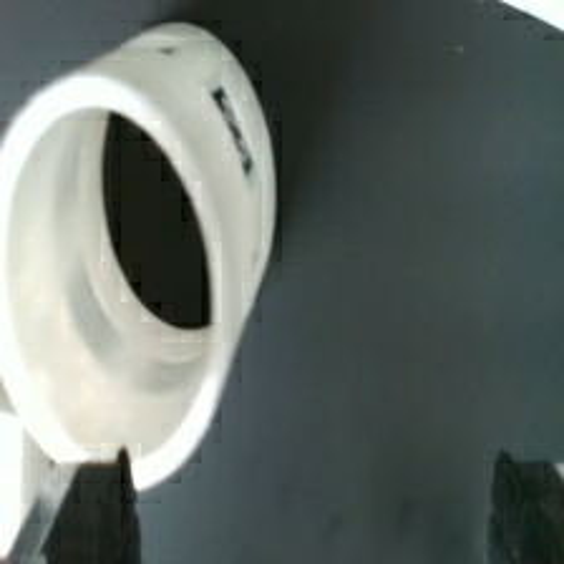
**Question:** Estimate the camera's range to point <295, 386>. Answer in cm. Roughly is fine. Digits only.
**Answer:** 21

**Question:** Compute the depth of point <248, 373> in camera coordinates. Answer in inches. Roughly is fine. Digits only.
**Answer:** 8

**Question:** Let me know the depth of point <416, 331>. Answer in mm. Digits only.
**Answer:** 213

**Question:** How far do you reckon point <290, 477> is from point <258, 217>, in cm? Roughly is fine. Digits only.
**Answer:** 10

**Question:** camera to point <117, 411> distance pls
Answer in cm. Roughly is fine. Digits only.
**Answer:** 14

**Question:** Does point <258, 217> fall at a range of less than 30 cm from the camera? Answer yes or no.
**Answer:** yes

